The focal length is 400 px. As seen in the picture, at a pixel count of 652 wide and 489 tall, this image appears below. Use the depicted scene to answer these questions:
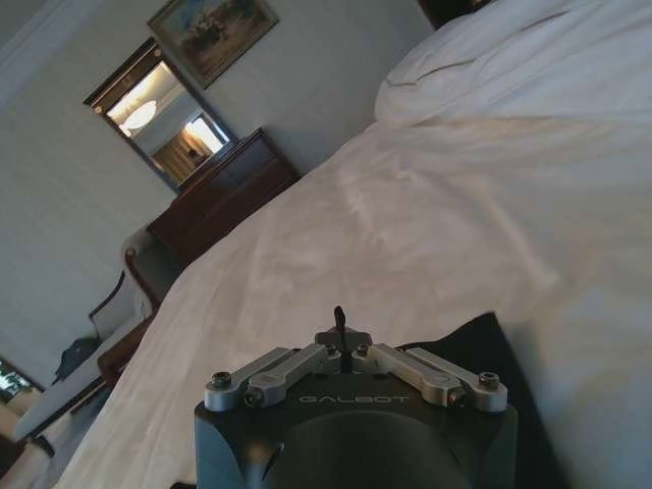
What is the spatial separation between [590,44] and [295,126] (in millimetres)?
3047

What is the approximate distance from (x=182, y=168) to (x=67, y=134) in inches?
36.44

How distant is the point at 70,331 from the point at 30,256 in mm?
768

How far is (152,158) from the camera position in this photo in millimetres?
3250

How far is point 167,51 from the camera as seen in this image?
120.00 inches

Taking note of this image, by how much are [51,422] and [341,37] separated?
3.823 metres

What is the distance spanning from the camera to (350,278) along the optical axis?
0.539m

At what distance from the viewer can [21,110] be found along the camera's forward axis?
308.8 centimetres

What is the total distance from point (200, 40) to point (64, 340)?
2.929m

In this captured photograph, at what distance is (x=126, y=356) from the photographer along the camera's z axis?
70.59 inches

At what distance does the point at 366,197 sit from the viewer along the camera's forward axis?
0.711m

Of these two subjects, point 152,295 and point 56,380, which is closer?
point 152,295

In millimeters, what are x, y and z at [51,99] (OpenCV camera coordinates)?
(-2097, -1156, 3082)

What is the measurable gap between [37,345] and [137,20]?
2985 mm

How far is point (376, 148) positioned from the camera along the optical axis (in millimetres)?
897

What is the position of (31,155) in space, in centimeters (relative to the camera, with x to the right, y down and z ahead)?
(-233.4, -74.5, 319.0)

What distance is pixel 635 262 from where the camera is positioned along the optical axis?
0.881ft

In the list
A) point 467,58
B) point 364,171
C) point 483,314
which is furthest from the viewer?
point 364,171

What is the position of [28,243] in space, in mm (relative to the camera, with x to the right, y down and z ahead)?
(-2513, -32, 3399)

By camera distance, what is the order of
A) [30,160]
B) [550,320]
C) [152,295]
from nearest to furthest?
[550,320]
[152,295]
[30,160]

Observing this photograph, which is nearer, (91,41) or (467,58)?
(467,58)

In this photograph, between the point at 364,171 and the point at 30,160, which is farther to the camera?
the point at 30,160

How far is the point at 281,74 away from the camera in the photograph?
3.179m
